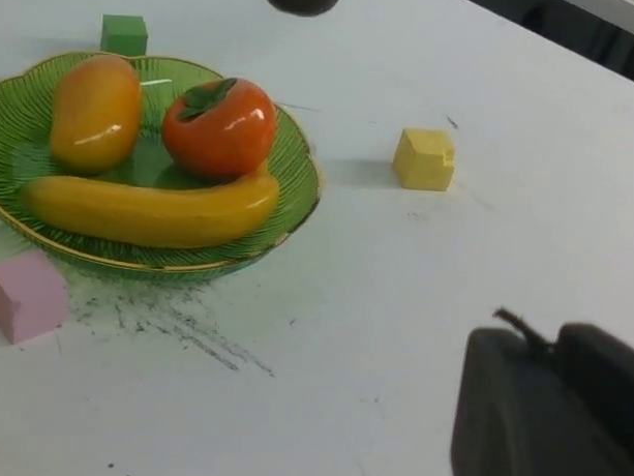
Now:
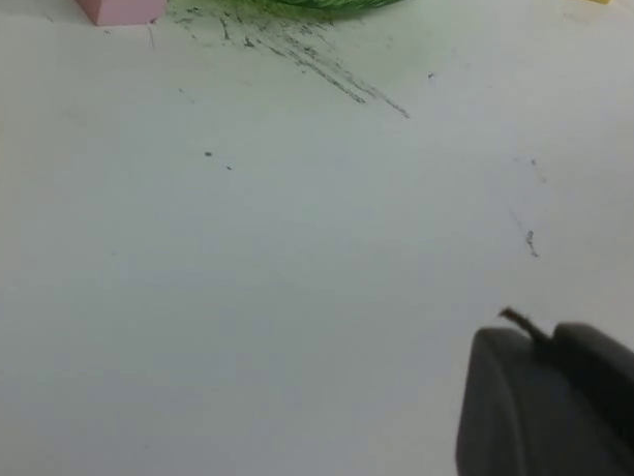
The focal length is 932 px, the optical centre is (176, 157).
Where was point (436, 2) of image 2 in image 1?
[297, 230]
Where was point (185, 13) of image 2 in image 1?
[85, 308]
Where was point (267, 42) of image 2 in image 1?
[155, 322]
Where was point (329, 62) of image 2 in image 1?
[207, 330]
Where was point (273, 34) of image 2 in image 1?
[160, 310]
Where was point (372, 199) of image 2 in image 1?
[242, 469]
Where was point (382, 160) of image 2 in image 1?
[249, 426]
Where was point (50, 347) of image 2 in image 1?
out of view
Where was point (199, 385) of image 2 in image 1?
out of view
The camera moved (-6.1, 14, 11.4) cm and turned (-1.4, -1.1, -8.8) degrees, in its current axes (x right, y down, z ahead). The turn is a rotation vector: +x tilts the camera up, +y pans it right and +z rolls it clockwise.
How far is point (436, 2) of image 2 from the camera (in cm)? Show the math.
Match in image 1: (297, 230)
Lens distortion: small
Corrected for the turn = (297, 230) rotated by (1.4, 1.1, 8.8) degrees = (304, 226)
Shift in y = 226 - 2 = 224 px
Pixels from centre = 226 - 157 = 69 px
Depth = (focal length * move down - pixels from centre * move ahead) / shift = (932 * 14 - 69 * 11.4) / 224 = (13048 - 786.6) / 224 = 12261.4 / 224 = 54.7 cm
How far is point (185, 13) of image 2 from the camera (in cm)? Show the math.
Match in image 1: (85, 308)
Lens distortion: small
Corrected for the turn = (85, 308) rotated by (1.4, 1.1, 8.8) degrees = (83, 270)
Shift in y = 270 - 13 = 257 px
Pixels from centre = 270 - 157 = 113 px
Depth = (focal length * move down - pixels from centre * move ahead) / shift = (932 * 14 - 113 * 11.4) / 257 = (13048 - 1288.2) / 257 = 11759.8 / 257 = 45.8 cm
